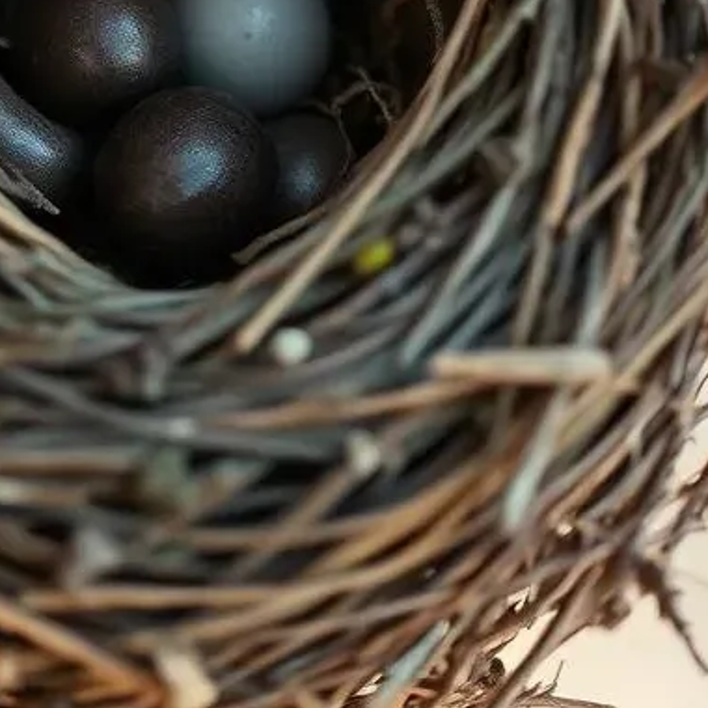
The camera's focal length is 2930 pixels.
nearer the camera, the spot at (293, 401) or the spot at (84, 97): spot at (293, 401)
est. distance the dark brown egg seen at (183, 183) to the spot at (84, 97) (cm): 1.9
closer: the spot at (107, 597) or the dark brown egg seen at (183, 183): spot at (107, 597)
distance camera to the spot at (502, 265) (cm): 23.8
real distance the spot at (107, 597) to the spot at (502, 265) (cm): 4.3
